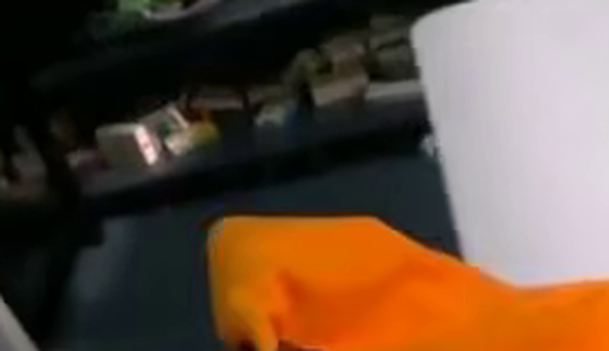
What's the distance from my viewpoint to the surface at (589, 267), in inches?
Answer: Estimated at 14.3 in.
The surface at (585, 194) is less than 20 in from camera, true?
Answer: Yes.
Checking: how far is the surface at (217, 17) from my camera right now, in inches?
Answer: Maybe 66.7 in.
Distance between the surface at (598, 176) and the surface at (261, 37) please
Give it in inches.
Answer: Roughly 62.7 in in a straight line.
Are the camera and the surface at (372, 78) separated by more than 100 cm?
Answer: Yes.
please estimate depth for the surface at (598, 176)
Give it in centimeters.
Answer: The surface at (598, 176) sits about 41.3 cm away.
